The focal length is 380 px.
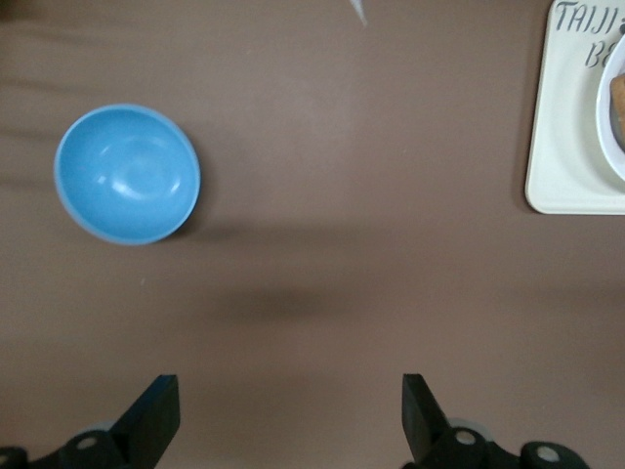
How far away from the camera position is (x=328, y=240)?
458mm

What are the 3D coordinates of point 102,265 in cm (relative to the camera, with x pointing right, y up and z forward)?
(-24.6, -3.0, 43.2)

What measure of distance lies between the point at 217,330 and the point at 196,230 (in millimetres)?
127

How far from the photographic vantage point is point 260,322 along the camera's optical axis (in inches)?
18.42

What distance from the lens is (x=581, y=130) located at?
1.531ft

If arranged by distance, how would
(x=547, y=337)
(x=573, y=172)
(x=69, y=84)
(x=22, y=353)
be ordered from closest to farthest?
(x=69, y=84)
(x=22, y=353)
(x=573, y=172)
(x=547, y=337)

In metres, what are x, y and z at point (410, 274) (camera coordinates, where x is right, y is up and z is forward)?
(0.120, -0.045, 0.479)

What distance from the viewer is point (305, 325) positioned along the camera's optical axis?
1.560ft

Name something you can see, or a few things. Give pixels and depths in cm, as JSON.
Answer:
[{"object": "tray", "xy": [571, 147], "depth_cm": 46.9}]

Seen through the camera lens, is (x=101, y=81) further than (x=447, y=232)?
No

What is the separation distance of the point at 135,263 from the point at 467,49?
0.457 m

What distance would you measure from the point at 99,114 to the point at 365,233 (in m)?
0.309

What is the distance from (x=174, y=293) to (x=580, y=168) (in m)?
0.528

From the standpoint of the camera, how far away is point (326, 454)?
51.5 cm

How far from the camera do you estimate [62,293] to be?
1.420 ft

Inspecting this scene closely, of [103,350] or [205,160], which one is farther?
[103,350]

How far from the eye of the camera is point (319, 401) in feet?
1.635

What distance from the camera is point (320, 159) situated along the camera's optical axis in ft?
1.438
